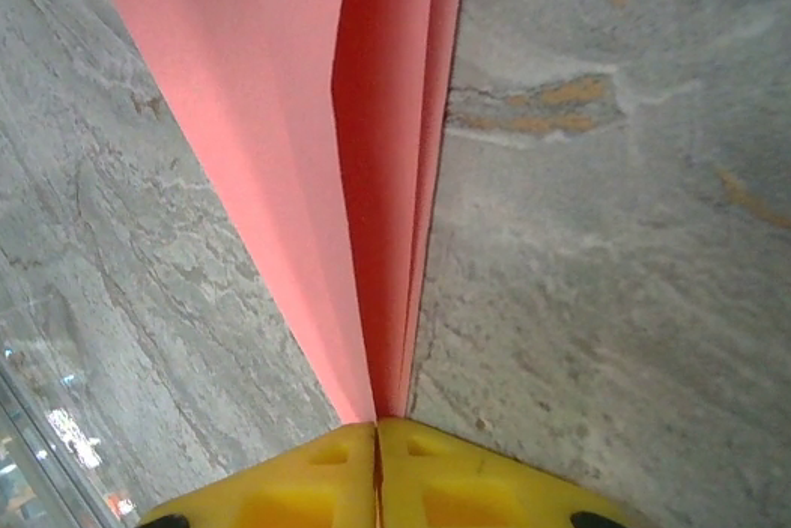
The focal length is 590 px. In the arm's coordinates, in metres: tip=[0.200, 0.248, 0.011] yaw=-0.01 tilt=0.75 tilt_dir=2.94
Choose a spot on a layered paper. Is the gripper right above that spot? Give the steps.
Layered paper: pixel (345, 94)
Spot straight below the gripper: (388, 446)
Offset right in the image ~ -0.007 m
Offset up in the image ~ 0.056 m
Image right, in the arm's axes = (cos(yaw), sin(yaw)) = (cos(-0.01), sin(-0.01)) = (1.000, -0.010)
Image up, in the arm's axes = (-sin(yaw), cos(yaw)) = (0.010, 1.000)
Move = offset right * image right + offset up * image up = -0.007 * (1.000, -0.010) + 0.056 * (0.010, 1.000) = (-0.006, 0.056) m
Goal = tip + move = (0.200, 0.248) + (-0.006, 0.056) = (0.194, 0.304) m
Distance to move = sqrt((-0.006)**2 + 0.056**2) = 0.056 m
Lined up (within 0.02 m)? 0.056 >= 0.02, so no
